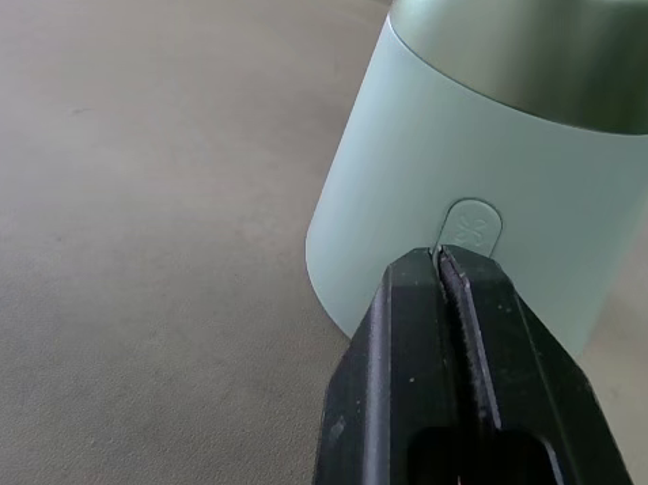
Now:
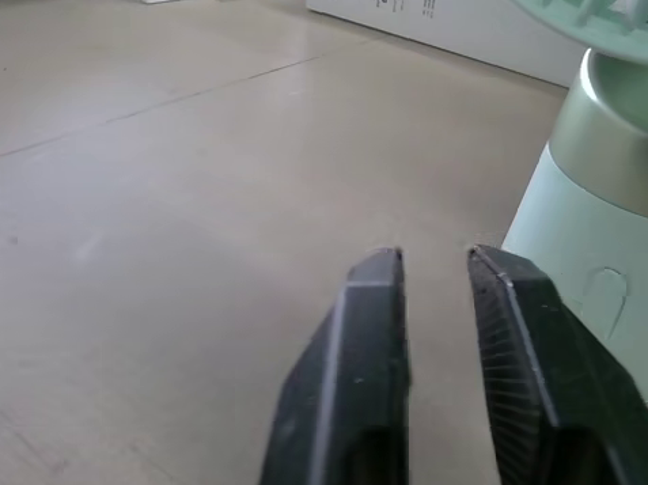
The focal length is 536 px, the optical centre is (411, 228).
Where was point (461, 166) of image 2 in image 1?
[279, 76]
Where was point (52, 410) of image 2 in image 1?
out of view
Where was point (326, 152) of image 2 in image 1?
[83, 52]
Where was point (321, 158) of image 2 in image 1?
[74, 59]
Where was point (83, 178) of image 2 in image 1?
out of view
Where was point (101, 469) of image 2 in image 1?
out of view
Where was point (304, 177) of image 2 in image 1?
[42, 82]
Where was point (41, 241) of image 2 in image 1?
out of view
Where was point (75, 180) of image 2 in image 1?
out of view
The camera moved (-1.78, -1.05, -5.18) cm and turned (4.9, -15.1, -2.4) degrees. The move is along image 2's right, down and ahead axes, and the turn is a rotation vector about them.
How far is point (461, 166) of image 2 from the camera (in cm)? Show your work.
In image 1: (279, 76)
Lens distortion: small
With the camera's turn undone = (279, 76) rotated by (-4.9, 15.1, 2.4) degrees = (429, 126)
Disparity in y = 126 − 166 = -40 px
Pixels from centre = 126 − 228 = -102 px
Depth = (focal length × move down − pixels from centre × move ahead) / disparity = (536 × (-1.05) − (-102) × (-5.18)) / (-40) = (-562.8 − 528.36) / (-40) = -1091.16 / (-40) = 27.3 cm
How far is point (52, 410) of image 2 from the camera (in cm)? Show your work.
In image 1: out of view, so can't triangulate
Depth by eye ≈ 13.9 cm
